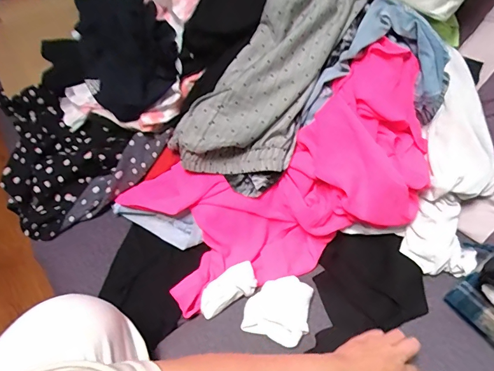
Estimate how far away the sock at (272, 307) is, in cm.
61.0
